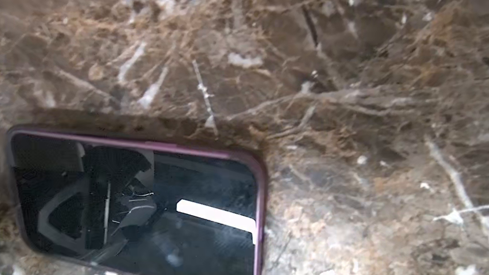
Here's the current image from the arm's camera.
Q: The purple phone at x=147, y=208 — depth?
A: From the lens, the purple phone at x=147, y=208 is about 16.9 cm away.
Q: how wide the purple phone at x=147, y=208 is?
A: Edge to edge, the purple phone at x=147, y=208 spans 7.4 cm.
